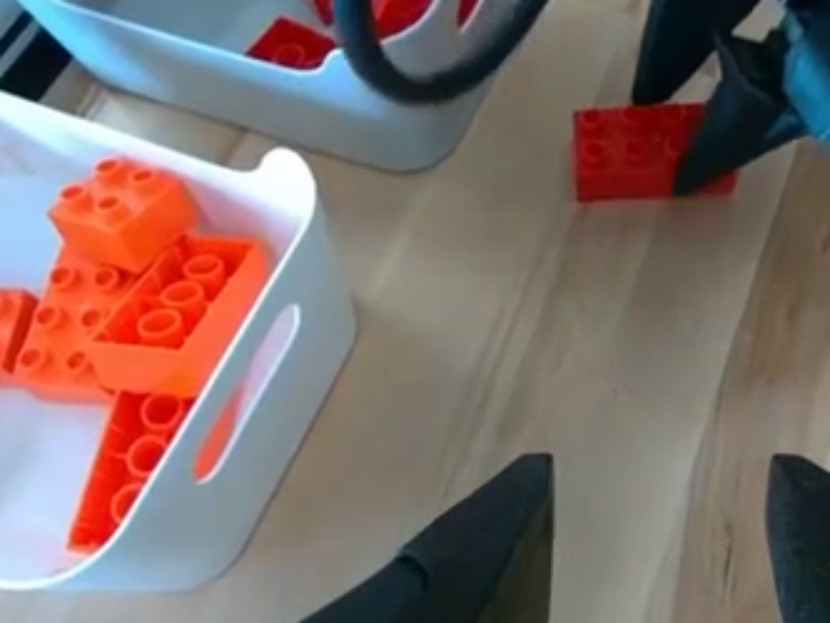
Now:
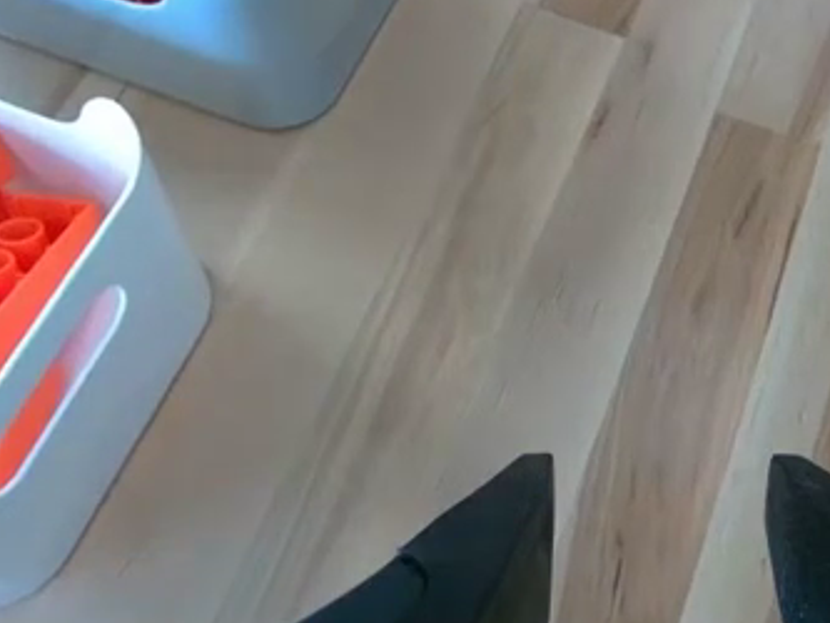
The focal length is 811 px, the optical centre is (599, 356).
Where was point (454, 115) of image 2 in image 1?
[562, 152]
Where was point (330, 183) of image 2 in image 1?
[455, 217]
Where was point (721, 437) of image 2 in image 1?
[819, 433]
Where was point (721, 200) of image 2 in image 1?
[809, 216]
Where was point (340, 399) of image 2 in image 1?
[471, 406]
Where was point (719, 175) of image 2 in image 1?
[806, 194]
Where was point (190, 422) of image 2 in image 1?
[343, 428]
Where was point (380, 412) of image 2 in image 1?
[506, 416]
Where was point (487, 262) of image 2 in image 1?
[596, 281]
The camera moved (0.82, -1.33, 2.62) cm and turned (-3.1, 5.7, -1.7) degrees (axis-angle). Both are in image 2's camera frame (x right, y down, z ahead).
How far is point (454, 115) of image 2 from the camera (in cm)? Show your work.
In image 1: (562, 152)
Lens distortion: small
Without the rotation = (562, 152) rotated by (3.1, -5.7, 1.7) degrees = (486, 100)
Shift in x = 486 - 454 = 32 px
Pixels from centre = 486 - 599 = -113 px
Depth = (focal length * move right - pixels from centre * move ahead) / shift = (811 * 0.82 - (-113) * 2.62) / 32 = (665.02 - (-296.06)) / 32 = 961.08 / 32 = 30.0 cm
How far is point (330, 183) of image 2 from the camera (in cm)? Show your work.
In image 1: (455, 217)
Lens distortion: small
Without the rotation = (455, 217) rotated by (3.1, -5.7, 1.7) degrees = (373, 162)
Shift in x = 373 - 330 = 43 px
Pixels from centre = 373 - 599 = -226 px
Depth = (focal length * move right - pixels from centre * move ahead) / shift = (811 * 0.82 - (-226) * 2.62) / 43 = (665.02 - (-592.12)) / 43 = 1257.14 / 43 = 29.2 cm
